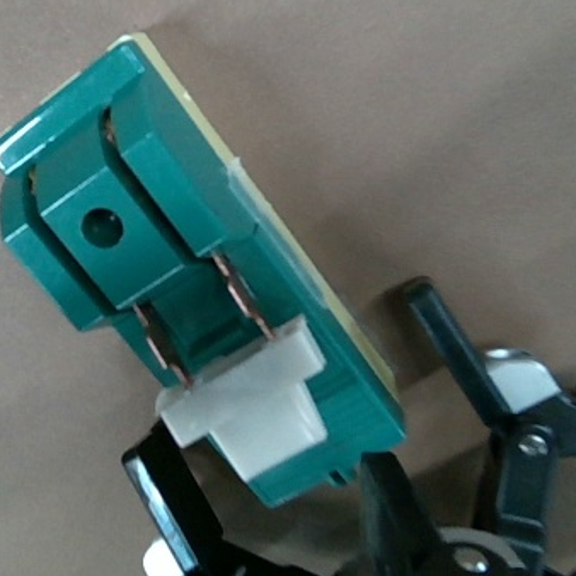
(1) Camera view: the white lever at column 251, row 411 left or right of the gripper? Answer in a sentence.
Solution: Horizontally, the white lever at column 251, row 411 is offset from the gripper to the right.
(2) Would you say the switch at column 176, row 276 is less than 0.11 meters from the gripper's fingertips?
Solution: yes
